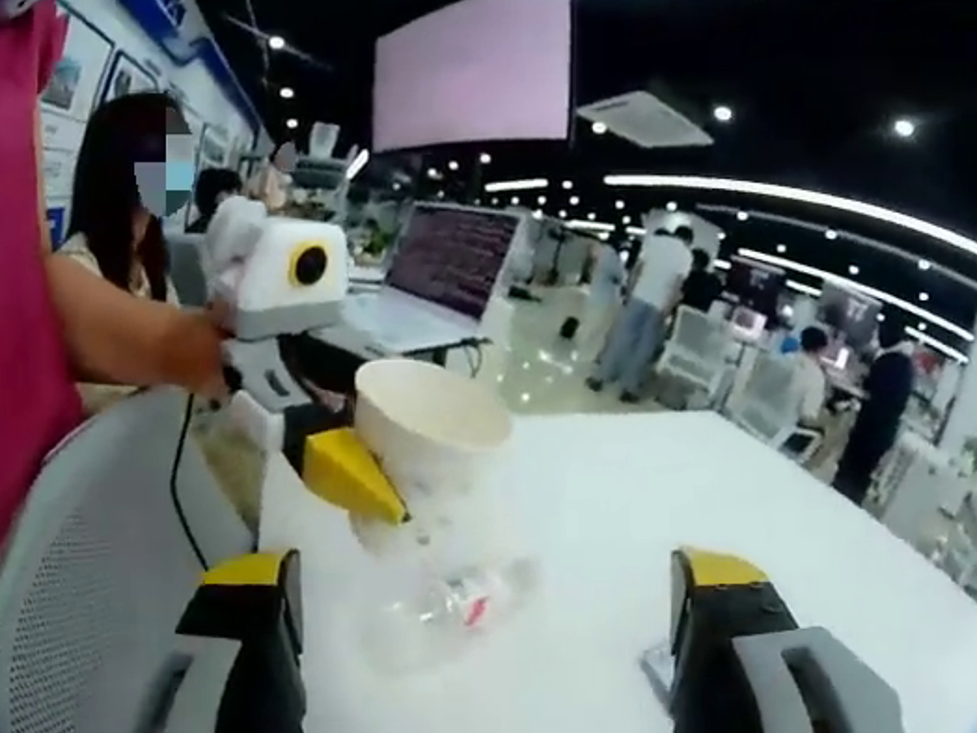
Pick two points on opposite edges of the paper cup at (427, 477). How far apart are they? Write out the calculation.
Physical span: about 8.8 cm
Endpoints: (421, 546), (437, 366)
Apparent span = sqrt((437 - 421)^2 + (546 - 366)^2) = 181 px
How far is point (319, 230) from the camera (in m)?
0.192
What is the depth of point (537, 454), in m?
0.651
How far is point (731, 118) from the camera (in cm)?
214.4
